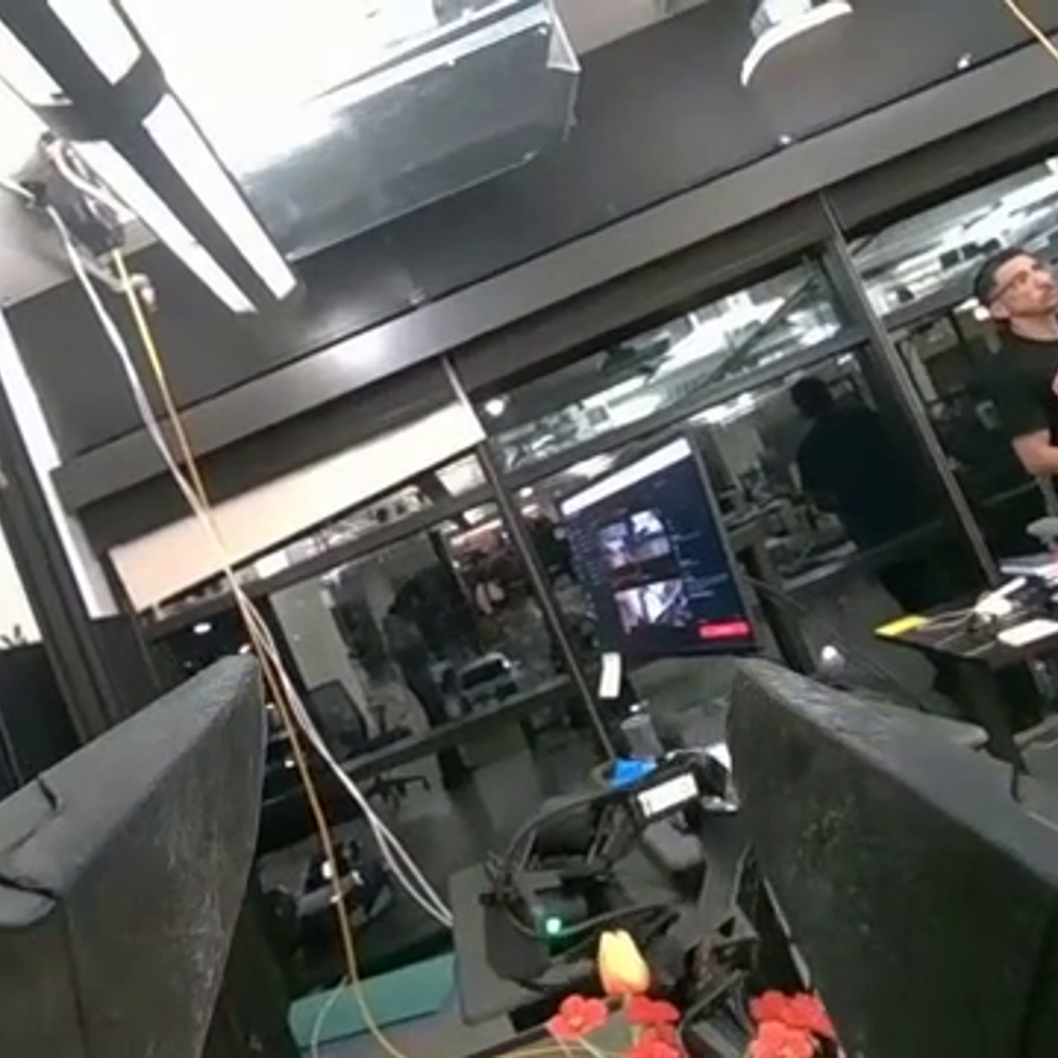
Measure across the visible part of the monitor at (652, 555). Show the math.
Actual size ≈ 29.5 cm
Opposite edges: (623, 469), (685, 653)
Size in the image = √((685 − 623)² + (653 − 469)²) = 194 px
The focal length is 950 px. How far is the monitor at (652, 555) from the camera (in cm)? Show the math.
Depth = focal length × actual size / size in the image = 950 × 29.5 / 194 = 144.5 cm
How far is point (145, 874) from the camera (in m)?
0.07
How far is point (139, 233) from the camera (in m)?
3.45
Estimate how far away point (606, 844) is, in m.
0.75
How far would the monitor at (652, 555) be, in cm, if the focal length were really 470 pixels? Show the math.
Depth = focal length × actual size / size in the image = 470 × 29.5 / 194 = 71.5 cm
